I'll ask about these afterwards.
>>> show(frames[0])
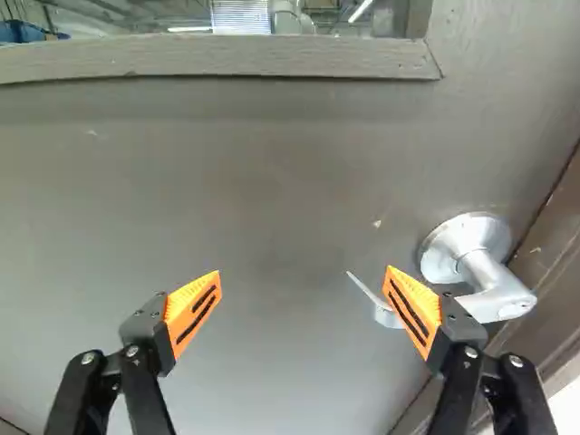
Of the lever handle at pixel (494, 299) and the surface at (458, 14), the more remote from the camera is the lever handle at pixel (494, 299).
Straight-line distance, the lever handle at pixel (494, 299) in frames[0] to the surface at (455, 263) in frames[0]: 0.051 meters.
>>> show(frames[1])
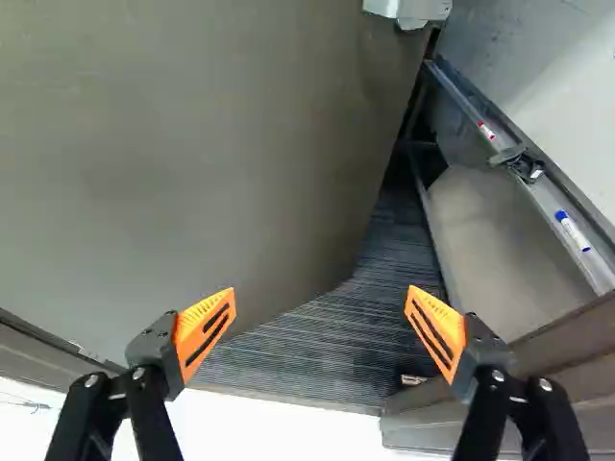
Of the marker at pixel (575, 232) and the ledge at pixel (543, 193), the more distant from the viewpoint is the ledge.
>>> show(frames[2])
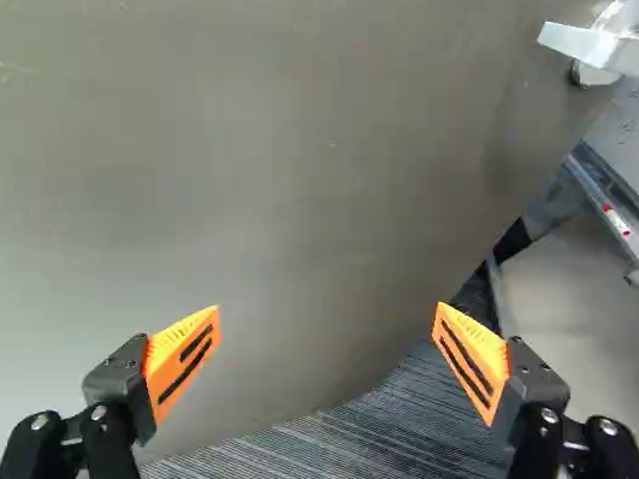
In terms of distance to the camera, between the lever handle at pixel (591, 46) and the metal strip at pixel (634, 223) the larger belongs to the metal strip.
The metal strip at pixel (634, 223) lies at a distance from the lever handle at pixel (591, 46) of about 0.744 meters.
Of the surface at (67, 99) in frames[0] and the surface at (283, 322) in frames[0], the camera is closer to the surface at (67, 99) in frames[0].
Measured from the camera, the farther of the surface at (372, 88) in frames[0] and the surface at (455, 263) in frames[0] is the surface at (455, 263) in frames[0].
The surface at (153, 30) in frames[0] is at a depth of 0.132 meters.
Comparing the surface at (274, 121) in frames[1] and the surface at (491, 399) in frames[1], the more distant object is the surface at (274, 121) in frames[1].
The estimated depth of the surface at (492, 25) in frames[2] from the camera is 0.227 meters.
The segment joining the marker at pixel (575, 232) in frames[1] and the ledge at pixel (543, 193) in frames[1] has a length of 0.149 meters.
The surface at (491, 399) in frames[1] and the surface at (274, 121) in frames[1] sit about 0.441 meters from each other.
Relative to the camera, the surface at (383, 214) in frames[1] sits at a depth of 1.508 meters.
